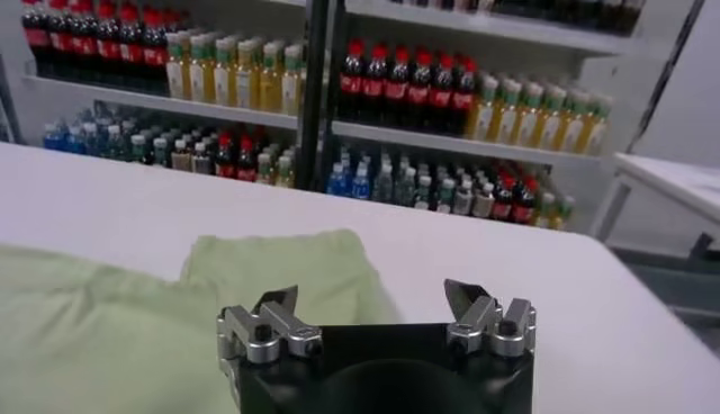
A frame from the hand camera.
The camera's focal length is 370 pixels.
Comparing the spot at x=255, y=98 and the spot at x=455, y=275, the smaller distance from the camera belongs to the spot at x=455, y=275.
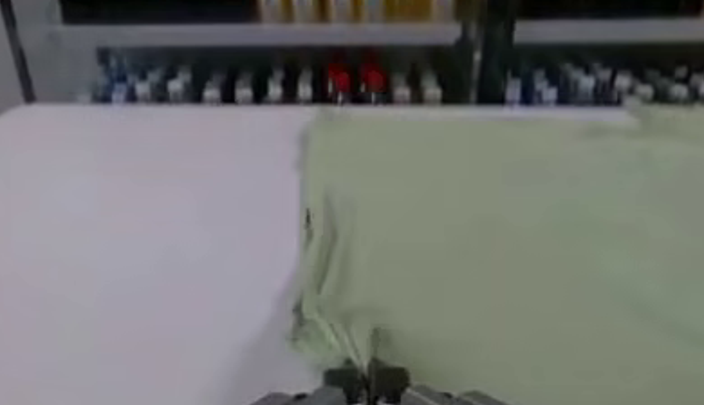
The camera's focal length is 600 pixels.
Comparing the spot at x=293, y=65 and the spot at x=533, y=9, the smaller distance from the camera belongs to the spot at x=533, y=9.
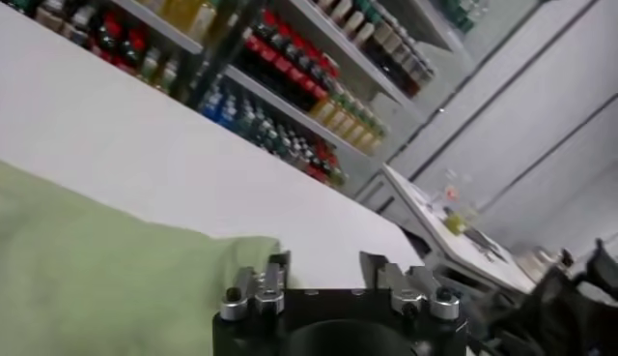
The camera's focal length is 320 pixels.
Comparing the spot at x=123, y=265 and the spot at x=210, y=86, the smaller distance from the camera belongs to the spot at x=123, y=265.
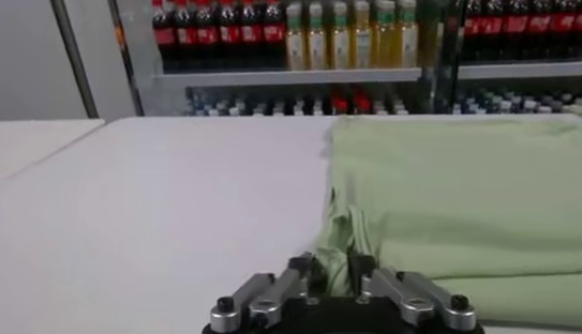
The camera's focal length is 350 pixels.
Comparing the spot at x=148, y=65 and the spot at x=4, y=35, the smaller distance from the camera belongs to the spot at x=148, y=65.
